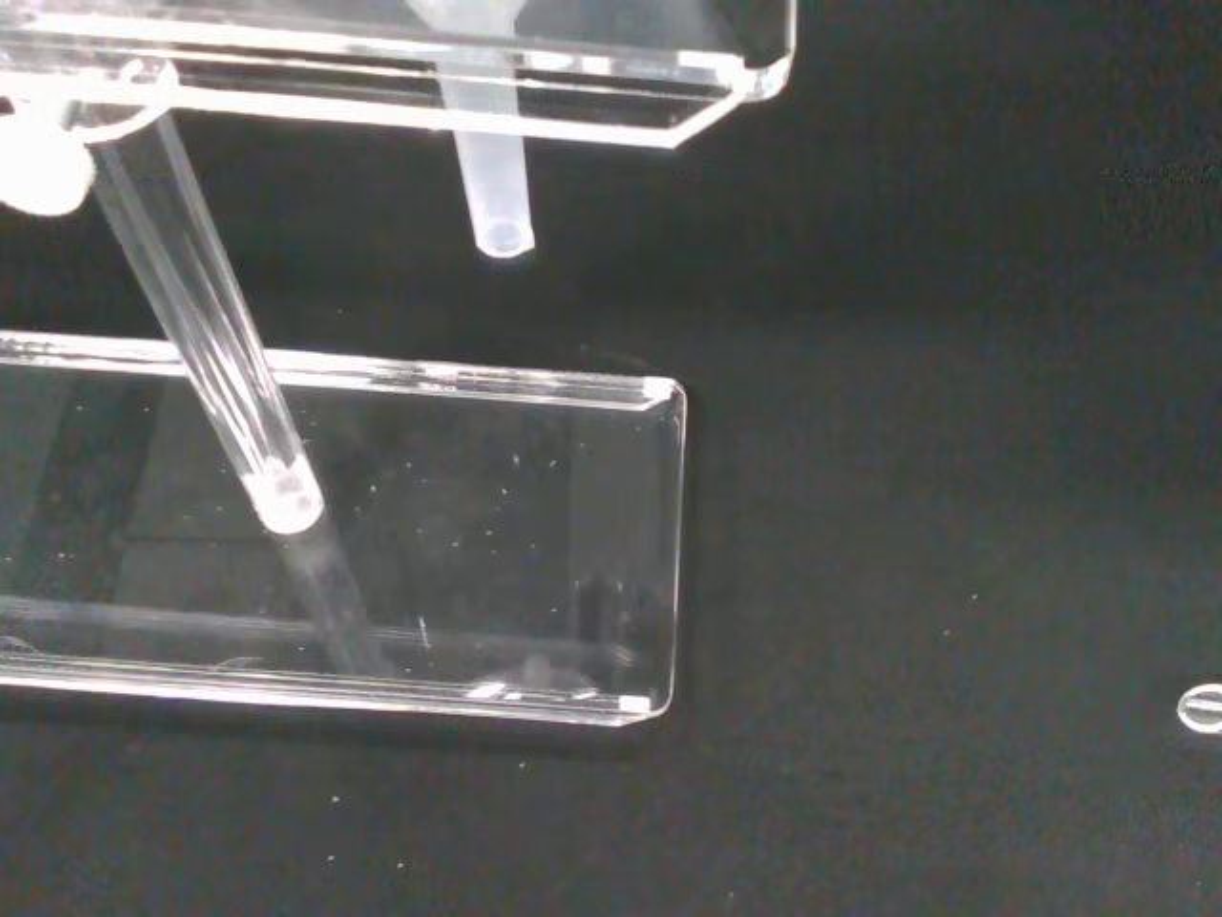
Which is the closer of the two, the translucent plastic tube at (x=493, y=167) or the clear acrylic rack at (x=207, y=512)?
translucent plastic tube
